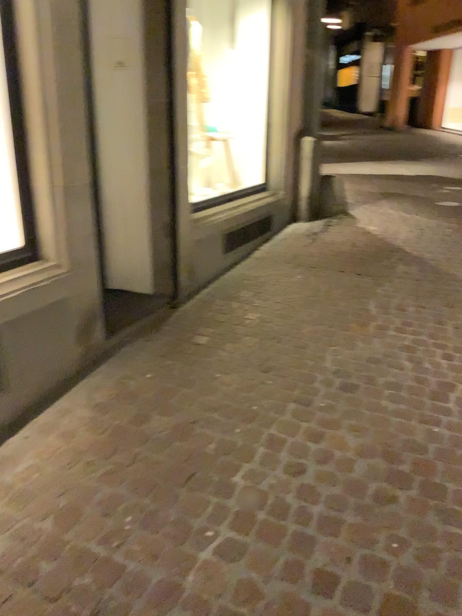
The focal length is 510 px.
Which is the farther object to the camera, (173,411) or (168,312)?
(168,312)

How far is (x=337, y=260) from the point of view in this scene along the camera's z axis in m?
4.18

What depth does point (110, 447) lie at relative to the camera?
202 cm

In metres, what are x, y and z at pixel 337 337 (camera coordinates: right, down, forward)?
(0.61, 0.20, 2.91)

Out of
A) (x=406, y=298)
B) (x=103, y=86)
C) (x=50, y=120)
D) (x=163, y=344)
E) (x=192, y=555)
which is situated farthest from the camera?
(x=406, y=298)

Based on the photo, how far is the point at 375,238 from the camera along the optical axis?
475 centimetres

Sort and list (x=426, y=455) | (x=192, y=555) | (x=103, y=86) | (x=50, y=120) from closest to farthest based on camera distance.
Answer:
(x=192, y=555)
(x=426, y=455)
(x=50, y=120)
(x=103, y=86)

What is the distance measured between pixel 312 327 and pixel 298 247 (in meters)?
1.61

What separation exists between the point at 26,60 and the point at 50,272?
2.90 feet

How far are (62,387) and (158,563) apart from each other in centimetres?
113

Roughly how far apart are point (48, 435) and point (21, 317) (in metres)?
0.50

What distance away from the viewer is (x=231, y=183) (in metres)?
4.91

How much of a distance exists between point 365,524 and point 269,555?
348 millimetres

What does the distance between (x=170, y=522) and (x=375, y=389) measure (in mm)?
1191

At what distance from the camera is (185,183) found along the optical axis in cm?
328

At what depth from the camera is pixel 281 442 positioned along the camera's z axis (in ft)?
6.77

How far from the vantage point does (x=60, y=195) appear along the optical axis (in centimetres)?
229

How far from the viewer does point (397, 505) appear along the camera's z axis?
5.76 ft

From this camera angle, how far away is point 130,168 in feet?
10.6

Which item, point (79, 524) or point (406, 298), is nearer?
point (79, 524)

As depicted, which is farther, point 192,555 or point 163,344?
point 163,344

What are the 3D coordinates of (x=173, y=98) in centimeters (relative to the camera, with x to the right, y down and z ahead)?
(-33, -118, 299)

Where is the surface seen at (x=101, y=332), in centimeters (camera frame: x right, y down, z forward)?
(-69, 17, 274)
